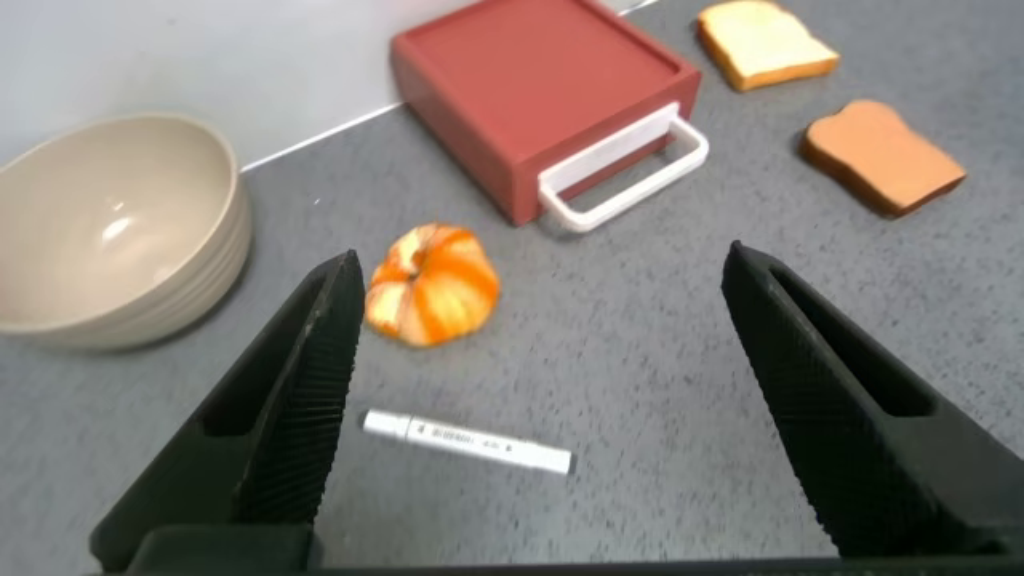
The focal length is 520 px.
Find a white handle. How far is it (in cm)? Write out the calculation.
Position in the image: (637, 135)
Edges: (605, 138), (639, 200)
Size in pixels = √((639 - 605)² + (200 - 138)²) = 71 px
Real size ≈ 6.0 cm
Distance from the camera = focal length × real size / size in pixels = 520 × 6.0 / 71 = 43.9 cm
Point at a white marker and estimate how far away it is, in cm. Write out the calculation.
Position in the image: (418, 431)
Edges: (363, 418), (572, 465)
Size in pixels = √((572 - 363)² + (465 - 418)²) = 214 px
Real size ≈ 14.5 cm
Distance from the camera = focal length × real size / size in pixels = 520 × 14.5 / 214 = 35.2 cm
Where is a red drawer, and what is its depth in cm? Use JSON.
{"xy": [549, 95], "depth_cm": 43.6}
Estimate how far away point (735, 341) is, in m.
0.387
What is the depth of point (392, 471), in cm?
34.9
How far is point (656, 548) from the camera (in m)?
0.316
